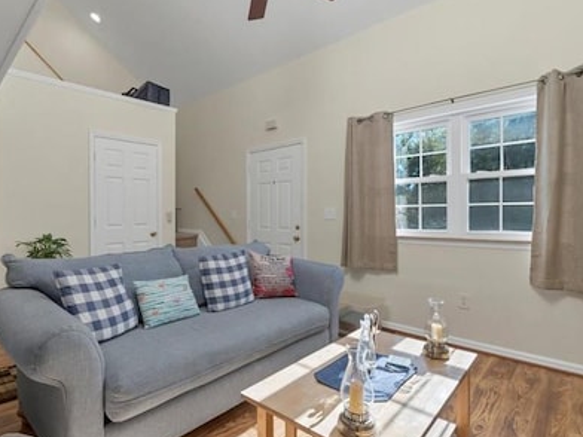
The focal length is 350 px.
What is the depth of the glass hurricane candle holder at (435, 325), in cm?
159.3
